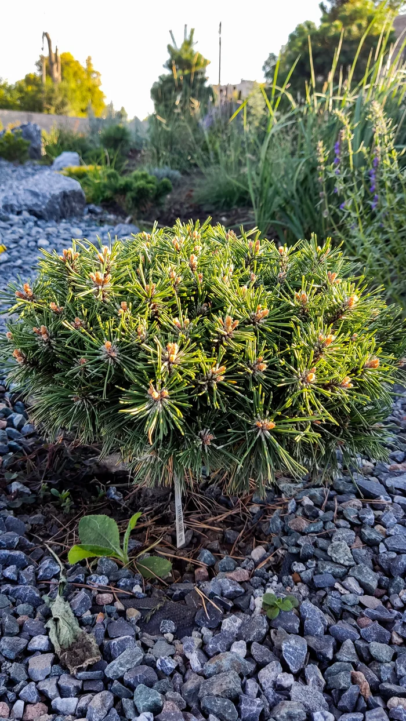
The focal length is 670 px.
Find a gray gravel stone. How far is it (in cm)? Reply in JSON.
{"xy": [221, 685], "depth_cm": 70.0}
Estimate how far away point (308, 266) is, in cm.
82.0
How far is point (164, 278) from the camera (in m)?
0.754
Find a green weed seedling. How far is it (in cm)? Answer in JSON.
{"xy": [111, 546], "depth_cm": 78.9}
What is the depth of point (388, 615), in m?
0.755
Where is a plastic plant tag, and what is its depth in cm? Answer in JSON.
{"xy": [178, 516], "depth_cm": 81.6}
